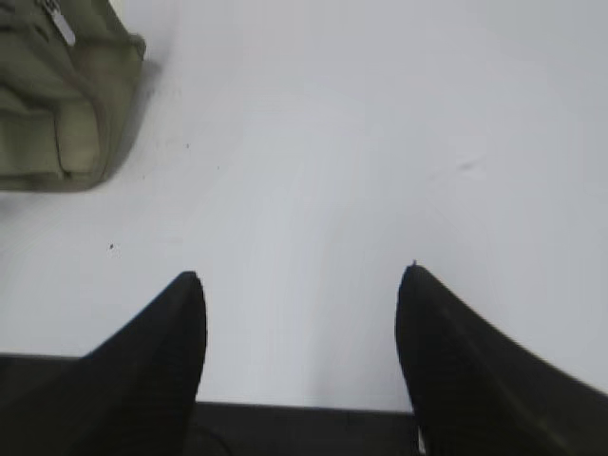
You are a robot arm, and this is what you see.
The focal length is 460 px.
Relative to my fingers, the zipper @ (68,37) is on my left.
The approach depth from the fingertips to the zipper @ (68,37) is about 225 mm.
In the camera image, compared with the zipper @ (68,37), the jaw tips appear lower.
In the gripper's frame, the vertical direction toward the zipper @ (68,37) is up.
